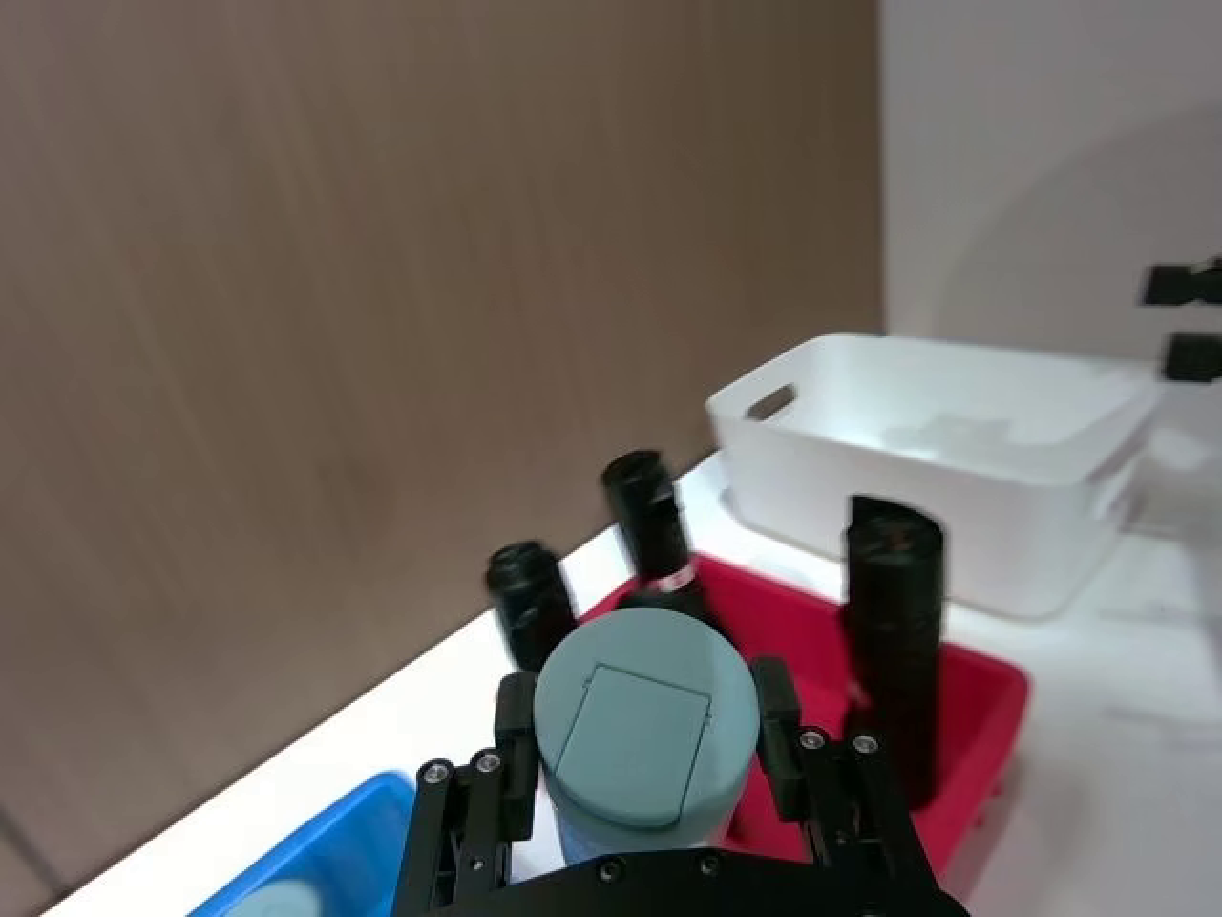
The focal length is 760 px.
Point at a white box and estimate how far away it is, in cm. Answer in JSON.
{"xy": [1016, 447], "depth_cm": 64.2}
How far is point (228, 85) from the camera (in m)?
0.42
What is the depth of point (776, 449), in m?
0.59
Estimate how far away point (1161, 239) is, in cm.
74.3
